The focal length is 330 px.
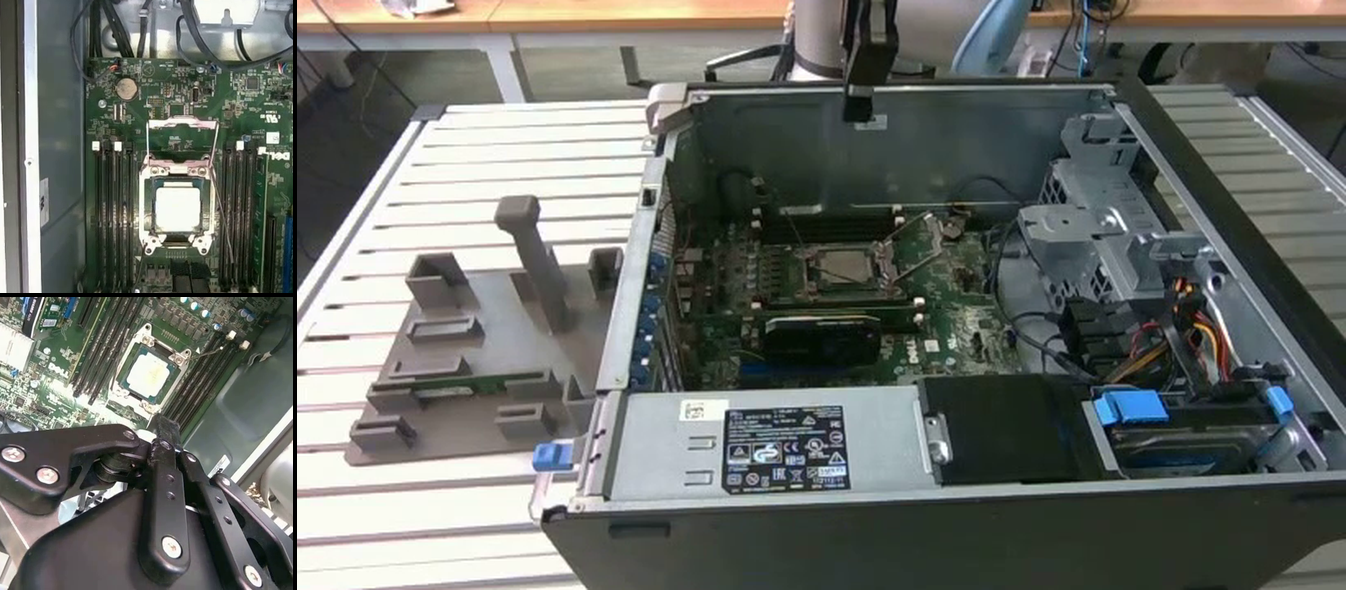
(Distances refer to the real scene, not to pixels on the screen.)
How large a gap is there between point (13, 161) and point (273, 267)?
0.276 metres

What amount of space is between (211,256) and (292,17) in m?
0.259

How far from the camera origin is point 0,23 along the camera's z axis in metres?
0.169

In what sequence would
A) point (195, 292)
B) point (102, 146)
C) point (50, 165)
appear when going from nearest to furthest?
point (195, 292) < point (50, 165) < point (102, 146)

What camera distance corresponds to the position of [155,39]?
1.086 ft

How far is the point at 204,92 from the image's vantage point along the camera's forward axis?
12.45 inches

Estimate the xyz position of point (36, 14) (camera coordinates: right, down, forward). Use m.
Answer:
(-0.056, -0.068, 0.170)

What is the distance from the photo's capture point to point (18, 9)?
0.169 meters

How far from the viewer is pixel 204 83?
0.317 metres

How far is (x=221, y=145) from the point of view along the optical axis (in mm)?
320

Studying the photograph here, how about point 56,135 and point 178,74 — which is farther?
point 178,74

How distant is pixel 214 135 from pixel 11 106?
201 millimetres

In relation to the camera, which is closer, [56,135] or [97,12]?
[56,135]

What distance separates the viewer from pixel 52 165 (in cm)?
23.3

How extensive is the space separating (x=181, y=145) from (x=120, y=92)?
7.8 centimetres

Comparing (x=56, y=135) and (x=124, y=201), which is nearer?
(x=56, y=135)

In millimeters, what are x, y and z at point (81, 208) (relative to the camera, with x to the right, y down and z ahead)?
(-63, 60, 320)

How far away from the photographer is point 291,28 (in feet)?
0.971

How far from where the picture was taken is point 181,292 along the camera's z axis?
122mm

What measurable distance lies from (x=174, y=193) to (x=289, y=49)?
6.90 inches

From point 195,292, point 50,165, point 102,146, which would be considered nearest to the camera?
point 195,292

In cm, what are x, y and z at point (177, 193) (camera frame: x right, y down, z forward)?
(3.0, 4.6, 31.5)

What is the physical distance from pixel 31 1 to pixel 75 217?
19.1cm
